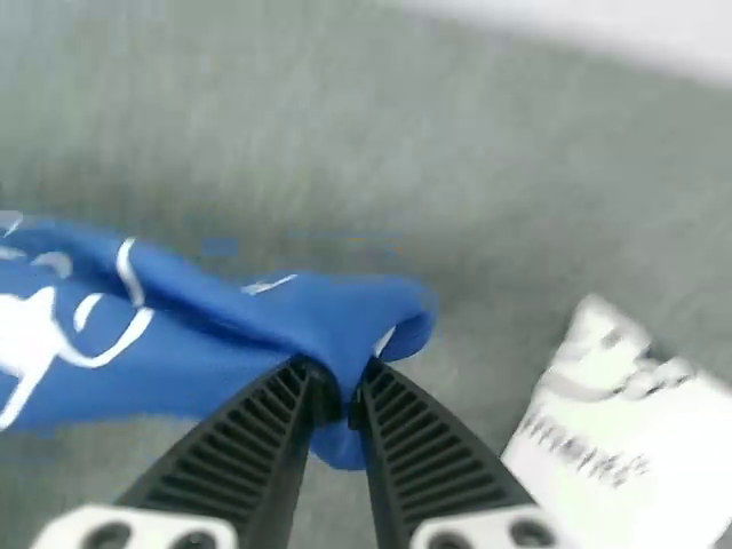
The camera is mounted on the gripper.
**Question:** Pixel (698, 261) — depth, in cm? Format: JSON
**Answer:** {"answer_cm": 39.6}

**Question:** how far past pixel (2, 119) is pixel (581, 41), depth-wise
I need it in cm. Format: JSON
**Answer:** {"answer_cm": 9.1}

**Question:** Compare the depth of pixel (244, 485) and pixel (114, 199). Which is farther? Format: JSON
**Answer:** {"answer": "pixel (114, 199)"}

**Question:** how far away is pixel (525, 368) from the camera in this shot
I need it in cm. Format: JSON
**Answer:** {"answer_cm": 35.3}

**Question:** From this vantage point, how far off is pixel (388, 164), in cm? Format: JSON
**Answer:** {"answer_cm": 38.3}

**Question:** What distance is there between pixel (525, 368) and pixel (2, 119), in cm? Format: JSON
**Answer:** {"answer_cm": 39.5}

